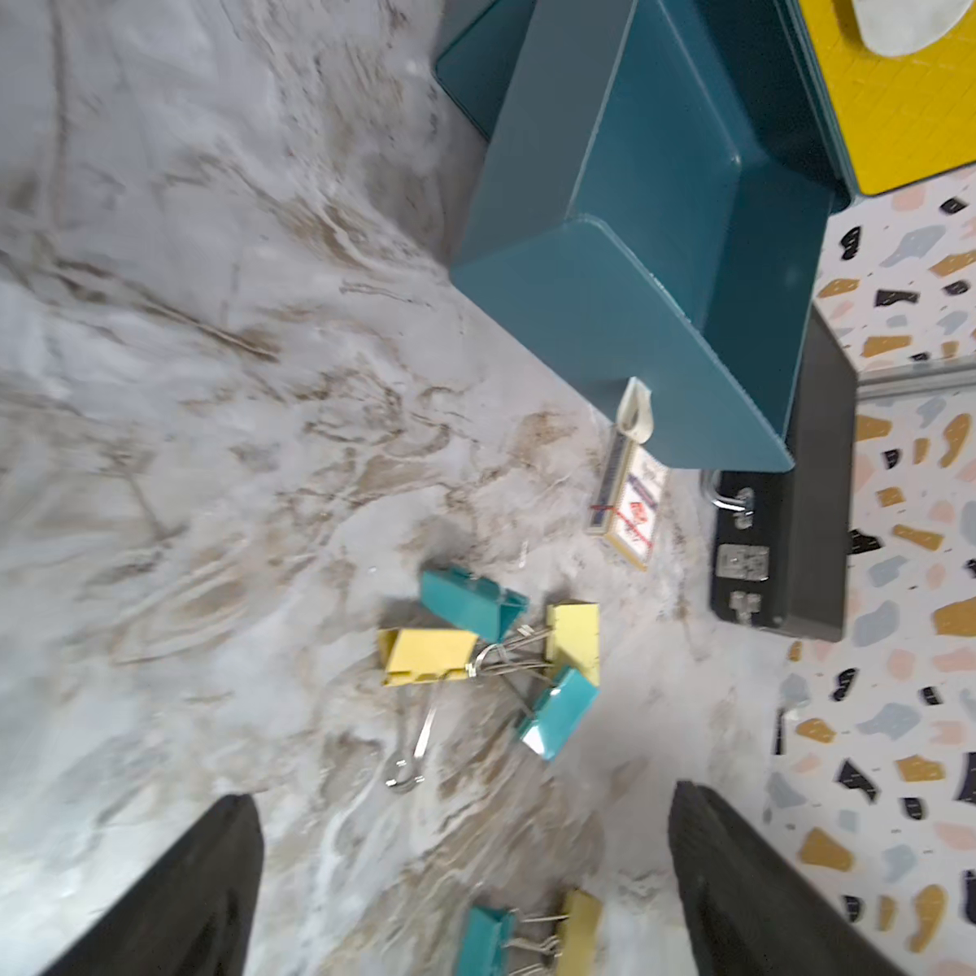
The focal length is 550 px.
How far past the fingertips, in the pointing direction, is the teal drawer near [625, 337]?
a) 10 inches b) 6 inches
b
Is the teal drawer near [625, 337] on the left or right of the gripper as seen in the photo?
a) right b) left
a
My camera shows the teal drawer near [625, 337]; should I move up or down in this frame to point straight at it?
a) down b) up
b
